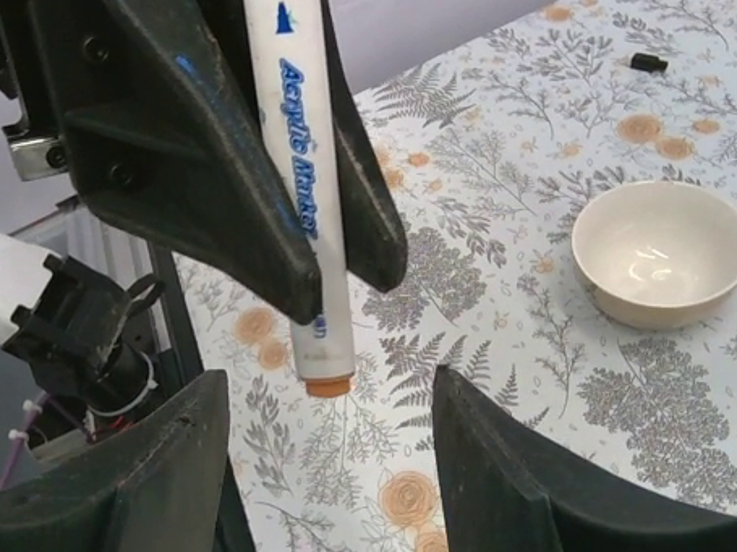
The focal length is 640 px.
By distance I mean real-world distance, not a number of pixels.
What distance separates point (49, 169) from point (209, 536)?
102mm

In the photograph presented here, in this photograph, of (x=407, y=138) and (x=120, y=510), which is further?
(x=407, y=138)

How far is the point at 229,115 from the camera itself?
0.385ft

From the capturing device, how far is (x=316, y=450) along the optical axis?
18.91 inches

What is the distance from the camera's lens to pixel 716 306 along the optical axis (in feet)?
1.42

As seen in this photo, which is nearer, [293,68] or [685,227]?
[293,68]

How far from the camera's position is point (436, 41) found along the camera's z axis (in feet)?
2.62

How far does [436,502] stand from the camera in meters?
0.44

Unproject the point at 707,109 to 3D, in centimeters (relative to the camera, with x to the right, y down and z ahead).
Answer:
(31.5, -15.5, 61.1)

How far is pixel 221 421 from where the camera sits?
13.0cm

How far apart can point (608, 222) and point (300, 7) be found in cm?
43.2

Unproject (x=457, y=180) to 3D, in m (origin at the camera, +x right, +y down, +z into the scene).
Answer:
(0.086, -0.092, 0.627)

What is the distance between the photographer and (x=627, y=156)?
23.53 inches

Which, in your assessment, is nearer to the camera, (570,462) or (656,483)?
(570,462)

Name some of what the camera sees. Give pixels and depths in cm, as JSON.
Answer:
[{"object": "white bowl", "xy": [661, 250], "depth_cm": 49.9}]

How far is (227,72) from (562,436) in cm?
39.2

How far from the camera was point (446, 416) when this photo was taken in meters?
0.13

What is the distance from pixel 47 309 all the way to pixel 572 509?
0.45 meters
